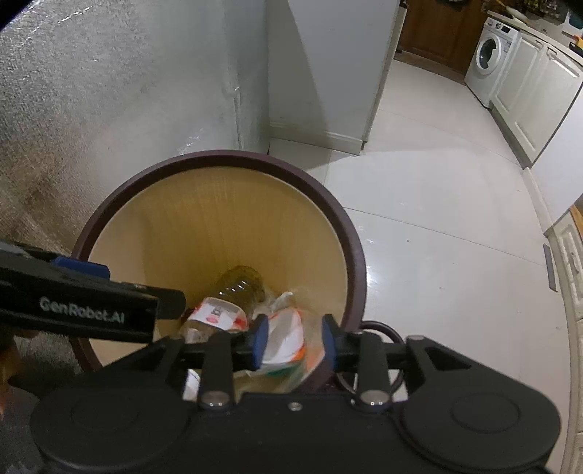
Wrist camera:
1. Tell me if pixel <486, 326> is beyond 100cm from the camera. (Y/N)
N
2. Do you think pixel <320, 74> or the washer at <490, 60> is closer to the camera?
pixel <320, 74>
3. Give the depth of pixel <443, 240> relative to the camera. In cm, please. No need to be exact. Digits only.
86
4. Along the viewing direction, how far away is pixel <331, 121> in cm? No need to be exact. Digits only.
95
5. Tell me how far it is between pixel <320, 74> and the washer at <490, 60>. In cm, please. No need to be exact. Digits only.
188
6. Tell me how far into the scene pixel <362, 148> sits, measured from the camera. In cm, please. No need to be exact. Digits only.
105
